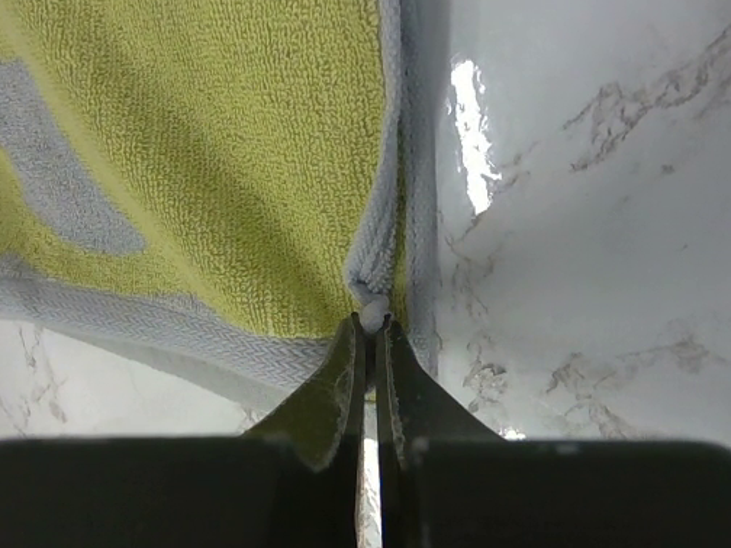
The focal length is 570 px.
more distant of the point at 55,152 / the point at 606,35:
the point at 55,152
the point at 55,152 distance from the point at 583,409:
7.2 inches
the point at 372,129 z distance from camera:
5.2 inches
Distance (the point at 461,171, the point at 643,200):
1.5 inches
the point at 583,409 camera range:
5.5 inches
